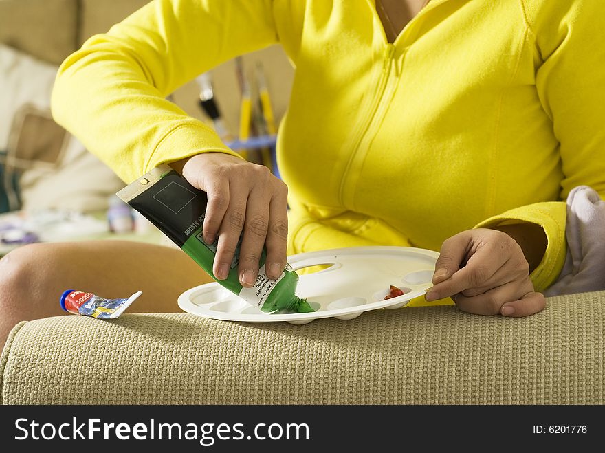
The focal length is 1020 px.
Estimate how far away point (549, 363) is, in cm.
111.4
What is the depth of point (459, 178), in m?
1.45
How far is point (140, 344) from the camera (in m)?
1.17
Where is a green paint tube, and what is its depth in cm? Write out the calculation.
Location: (188, 235)
Edges: (137, 180), (306, 312)
Span in the image = √((306 - 137)² + (312 - 180)²) = 214 px
Real span ≈ 24.4 cm
Distance = focal length × real span / span in the image = 1020 × 24.4 / 214 = 116.3 cm
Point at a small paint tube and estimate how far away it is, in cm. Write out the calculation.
Location: (95, 304)
Edges: (60, 302), (135, 300)
Span in the image = √((135 - 60)² + (302 - 300)²) = 75 px
Real span ≈ 9.1 cm
Distance = focal length × real span / span in the image = 1020 × 9.1 / 75 = 123.8 cm
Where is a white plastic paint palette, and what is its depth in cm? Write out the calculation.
Location: (331, 286)
Edges: (182, 308), (434, 267)
Span in the image = √((434 - 182)² + (308 - 267)²) = 255 px
Real span ≈ 32.2 cm
Distance = focal length × real span / span in the image = 1020 × 32.2 / 255 = 128.8 cm
